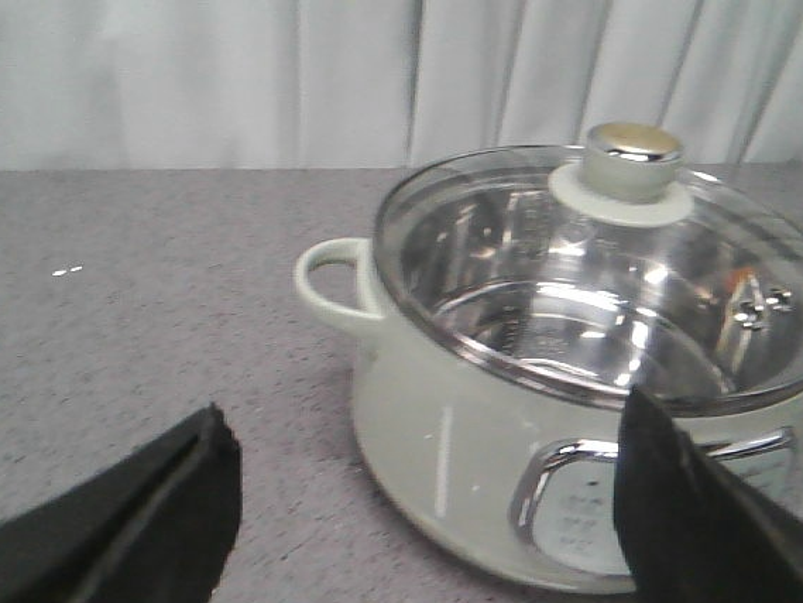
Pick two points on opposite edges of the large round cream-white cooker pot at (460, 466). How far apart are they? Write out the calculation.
Real size ≈ 26.1 cm
Edges: (374, 478), (779, 213)
Size in pixels = sqrt((779 - 374)^2 + (478 - 213)^2) = 484 px
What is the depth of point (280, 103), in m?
0.664
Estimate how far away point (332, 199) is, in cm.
66.3
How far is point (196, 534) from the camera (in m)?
0.092
